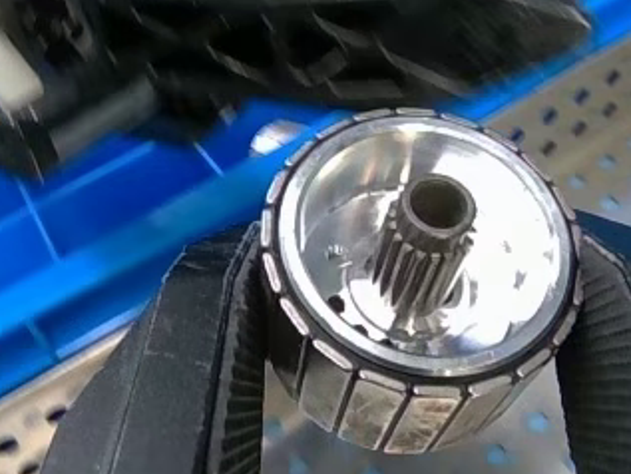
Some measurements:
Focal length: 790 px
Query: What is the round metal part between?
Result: Two black gripper fingers
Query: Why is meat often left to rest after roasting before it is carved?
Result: Resting lets the juices settle back through the meat, so less runs out when it is cut.
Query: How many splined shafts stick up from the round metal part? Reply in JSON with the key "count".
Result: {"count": 1}
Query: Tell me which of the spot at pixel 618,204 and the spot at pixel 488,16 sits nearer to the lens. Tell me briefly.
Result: Going with the spot at pixel 488,16.
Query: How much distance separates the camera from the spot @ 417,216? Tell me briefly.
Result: Roughly 81mm.
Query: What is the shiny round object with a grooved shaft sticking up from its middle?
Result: A metal mechanical part
